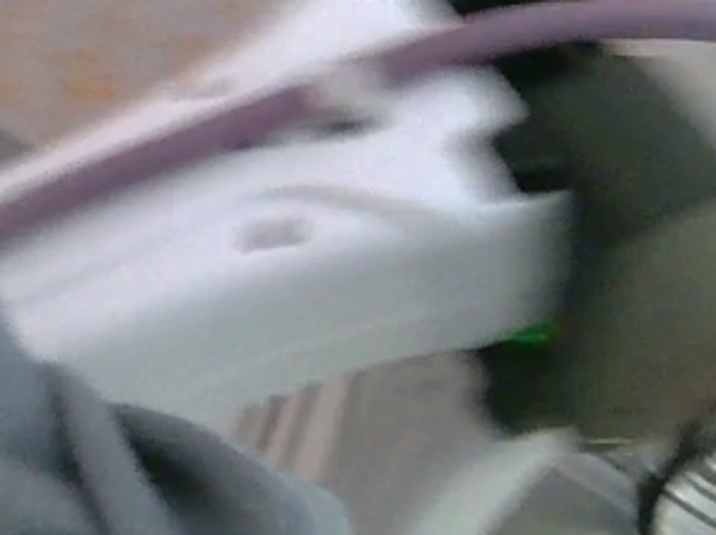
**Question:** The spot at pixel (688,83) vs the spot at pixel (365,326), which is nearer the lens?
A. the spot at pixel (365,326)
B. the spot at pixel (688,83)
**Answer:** A.

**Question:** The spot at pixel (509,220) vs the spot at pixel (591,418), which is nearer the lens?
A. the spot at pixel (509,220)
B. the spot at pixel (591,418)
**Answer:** A.

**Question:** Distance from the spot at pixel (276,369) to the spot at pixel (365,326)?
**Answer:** 0.017 m.

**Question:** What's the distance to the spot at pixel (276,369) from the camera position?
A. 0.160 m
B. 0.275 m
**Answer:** A.

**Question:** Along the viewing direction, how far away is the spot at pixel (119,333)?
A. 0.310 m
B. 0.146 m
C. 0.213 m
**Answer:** B.

